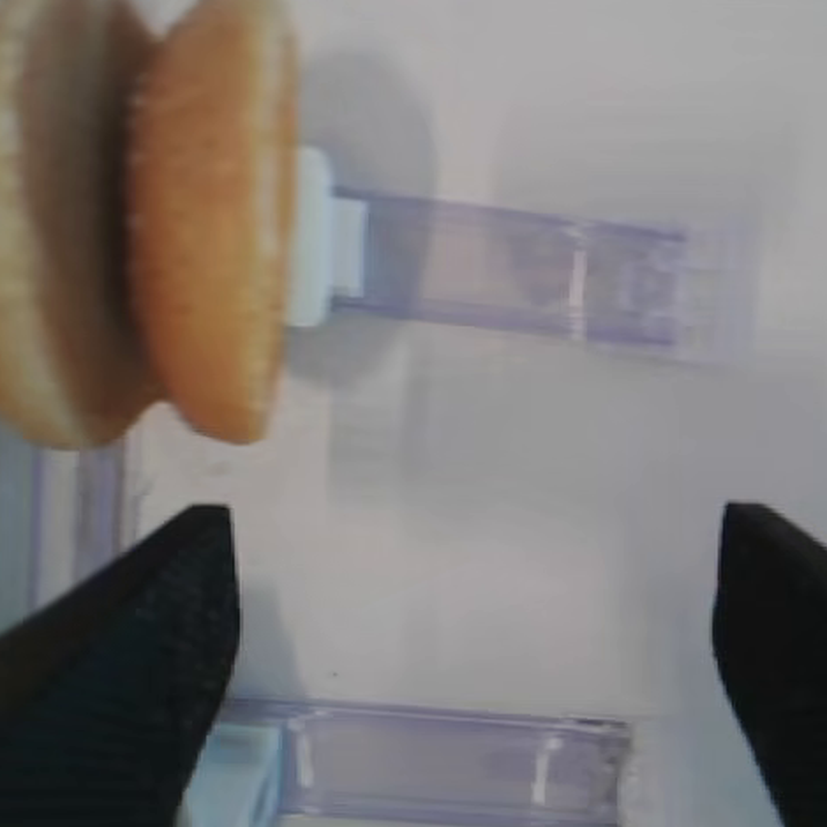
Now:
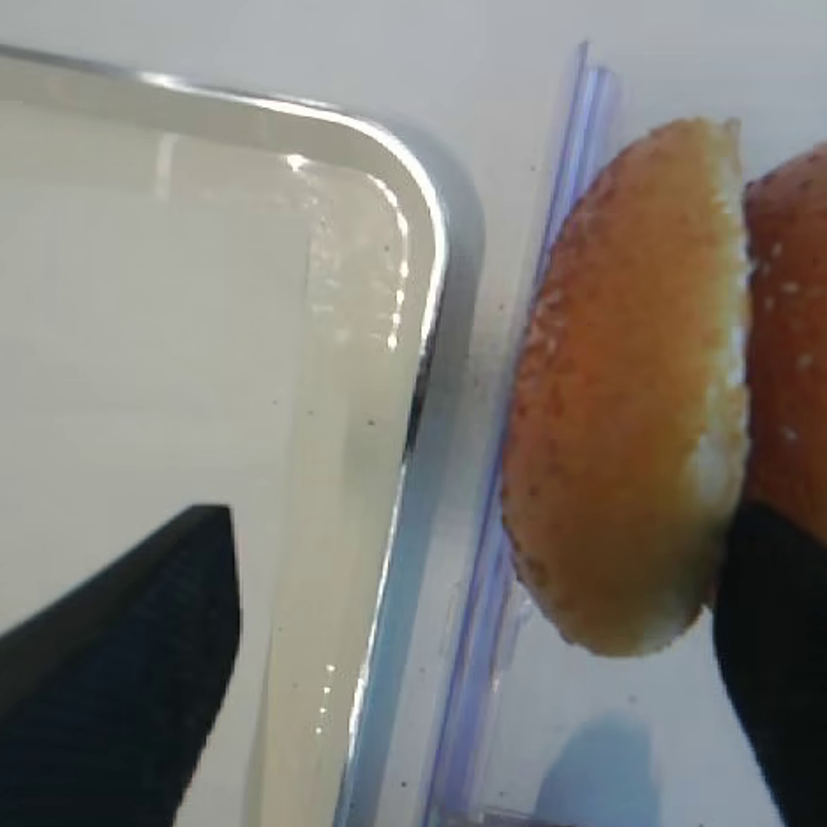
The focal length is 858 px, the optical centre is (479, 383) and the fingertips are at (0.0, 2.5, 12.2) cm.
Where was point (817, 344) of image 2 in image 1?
[145, 141]
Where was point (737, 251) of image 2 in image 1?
[6, 50]
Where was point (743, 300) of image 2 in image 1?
[13, 91]
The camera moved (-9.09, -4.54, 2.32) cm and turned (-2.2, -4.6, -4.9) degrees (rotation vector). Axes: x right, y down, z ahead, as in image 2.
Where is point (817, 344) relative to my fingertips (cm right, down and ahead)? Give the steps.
In image 1: (145, 141)
Lens distortion: small
Without the rotation = (145, 141) rotated by (2.2, 4.6, 4.9) degrees = (241, 88)
Shift in x = 241 - 817 = -576 px
Pixels from centre = 241 - 479 = -238 px
Depth = (focal length * move right - pixels from centre * move ahead) / shift = (858 * (-9.09) - (-238) * 2.32) / (-576) = (-7799.22 - (-552.16)) / (-576) = -7247.06 / (-576) = 12.6 cm
Right of the camera = (x - centre x) * depth / focal length = (817 - 479) * 12.6 / 858 = 5.0 cm
Down from the camera = (y - centre y) * depth / focal length = (344 - 383) * 12.6 / 858 = -0.6 cm
Offset = (right, down, depth) - fingertips = (5.0, -0.6, 12.6) - (0.0, 2.5, 12.2) = (5.0, -3.1, 0.4) cm
Between the fingers? no
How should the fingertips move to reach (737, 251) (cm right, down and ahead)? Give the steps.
In image 1: (6, 50)
Lens distortion: small
Without the rotation = (6, 50) rotated by (2.2, 4.6, 4.9) degrees = (116, -10)
Shift in x = 116 - 737 = -621 px
Pixels from centre = 116 - 479 = -363 px
Depth = (focal length * move right - pixels from centre * move ahead) / shift = (858 * (-9.09) - (-363) * 2.32) / (-621) = (-7799.22 - (-842.16)) / (-621) = -6957.06 / (-621) = 11.2 cm
Right of the camera = (x - centre x) * depth / focal length = (737 - 479) * 11.2 / 858 = 3.4 cm
Down from the camera = (y - centre y) * depth / focal length = (251 - 383) * 11.2 / 858 = -1.7 cm
Offset = (right, down, depth) - fingertips = (3.4, -1.7, 11.2) - (0.0, 2.5, 12.2) = (3.4, -4.2, -1.0) cm
Between the fingers? no
